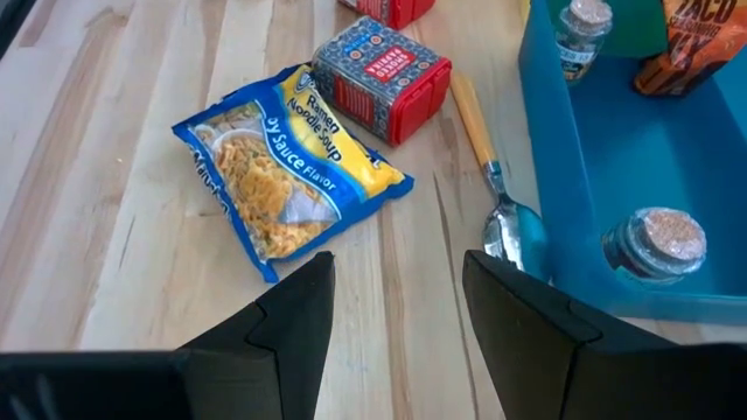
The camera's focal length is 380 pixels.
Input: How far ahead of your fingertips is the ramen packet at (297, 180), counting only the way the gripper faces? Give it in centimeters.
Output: roughly 12.9 centimeters
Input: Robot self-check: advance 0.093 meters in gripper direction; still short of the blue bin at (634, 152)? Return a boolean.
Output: true
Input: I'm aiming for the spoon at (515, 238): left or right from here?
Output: right
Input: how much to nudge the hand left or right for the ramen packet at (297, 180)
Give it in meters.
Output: left 0.057 meters
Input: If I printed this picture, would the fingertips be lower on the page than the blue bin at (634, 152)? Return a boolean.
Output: true
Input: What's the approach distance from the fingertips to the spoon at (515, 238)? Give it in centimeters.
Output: roughly 12.7 centimeters
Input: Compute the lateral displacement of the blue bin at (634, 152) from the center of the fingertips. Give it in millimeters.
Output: right 189 millimeters
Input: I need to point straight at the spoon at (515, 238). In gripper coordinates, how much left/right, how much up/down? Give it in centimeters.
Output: right 8.1 centimeters, down 4.9 centimeters
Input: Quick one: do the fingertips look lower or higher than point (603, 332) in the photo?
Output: higher
